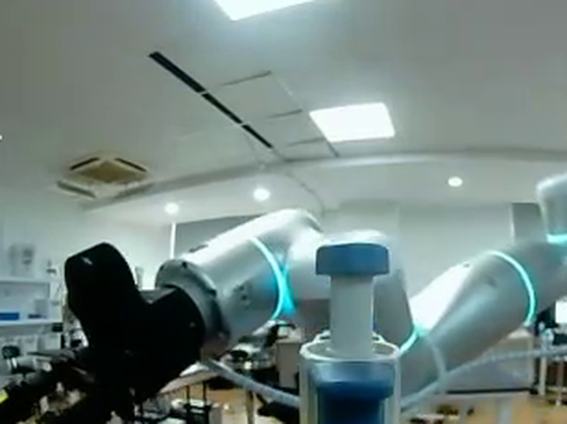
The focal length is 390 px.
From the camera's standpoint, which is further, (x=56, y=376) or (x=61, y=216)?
(x=61, y=216)

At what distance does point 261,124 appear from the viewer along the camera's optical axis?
10.890 feet

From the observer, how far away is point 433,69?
2.349 meters

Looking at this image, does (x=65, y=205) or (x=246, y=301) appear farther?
(x=65, y=205)

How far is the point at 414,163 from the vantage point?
147.98 inches

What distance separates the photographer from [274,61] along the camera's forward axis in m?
2.419

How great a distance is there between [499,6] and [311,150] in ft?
7.977

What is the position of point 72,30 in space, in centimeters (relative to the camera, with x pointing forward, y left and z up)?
(186.2, 122.7, 112.1)

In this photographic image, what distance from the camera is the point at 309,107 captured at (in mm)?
3029

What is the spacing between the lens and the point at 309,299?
32.5 cm

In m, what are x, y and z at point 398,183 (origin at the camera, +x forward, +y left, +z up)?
(4.446, -1.310, 0.363)

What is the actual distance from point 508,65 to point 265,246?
247.5 centimetres

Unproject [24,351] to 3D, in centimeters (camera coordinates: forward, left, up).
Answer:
(377.4, 319.6, -139.5)

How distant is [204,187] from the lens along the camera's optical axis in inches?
182.76

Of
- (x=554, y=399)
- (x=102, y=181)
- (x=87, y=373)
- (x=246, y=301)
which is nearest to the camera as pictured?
(x=87, y=373)

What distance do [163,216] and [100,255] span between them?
5899 mm

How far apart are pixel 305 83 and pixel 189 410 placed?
95.40 inches

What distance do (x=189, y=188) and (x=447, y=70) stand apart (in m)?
3.276

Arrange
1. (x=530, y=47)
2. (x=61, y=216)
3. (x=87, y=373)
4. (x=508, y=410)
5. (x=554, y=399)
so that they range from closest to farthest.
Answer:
(x=87, y=373)
(x=508, y=410)
(x=530, y=47)
(x=554, y=399)
(x=61, y=216)

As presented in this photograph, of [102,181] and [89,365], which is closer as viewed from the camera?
[89,365]

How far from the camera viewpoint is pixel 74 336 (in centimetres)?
452.5

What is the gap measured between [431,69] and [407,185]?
2.290 metres

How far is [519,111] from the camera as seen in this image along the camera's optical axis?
2.638 m
